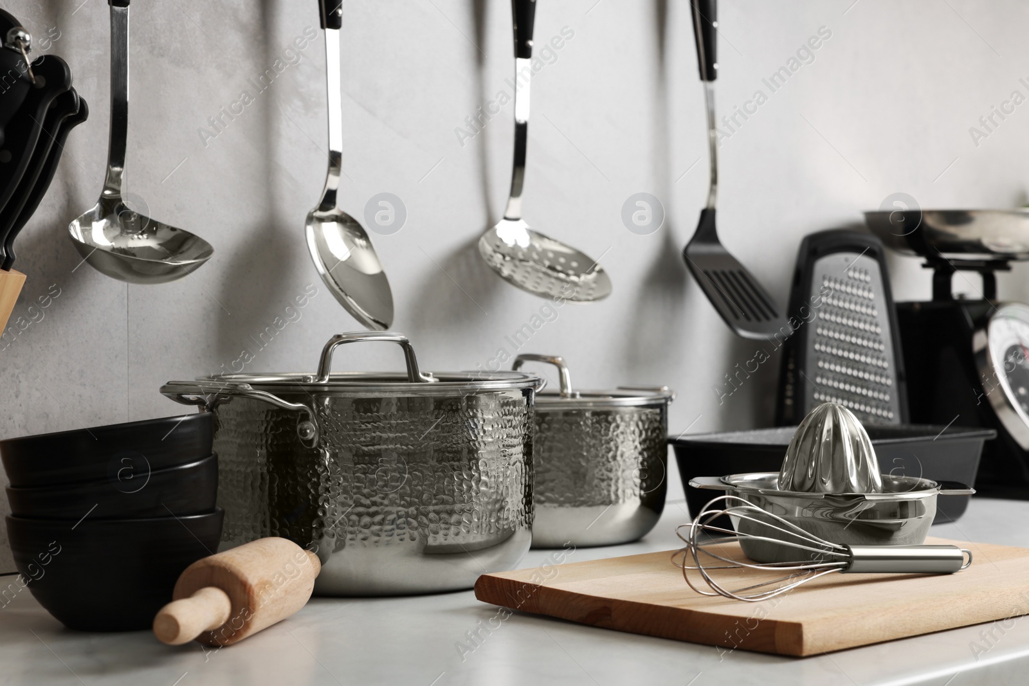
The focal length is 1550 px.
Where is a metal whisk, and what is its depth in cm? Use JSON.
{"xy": [800, 543], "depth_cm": 103.0}
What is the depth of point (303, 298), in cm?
120.0
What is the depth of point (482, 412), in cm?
100.8
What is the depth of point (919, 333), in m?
1.59
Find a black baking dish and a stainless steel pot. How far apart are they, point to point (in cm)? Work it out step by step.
Black baking dish: pixel (888, 447), depth: about 123.6 cm
Stainless steel pot: pixel (377, 470), depth: about 97.5 cm
Difference across the image: about 38.4 cm
Depth difference = 123.6 - 97.5 = 26.1 cm
Distance = sqrt(difference across the image^2 + depth difference^2) = sqrt(38.4^2 + 26.1^2) = 46.4 cm
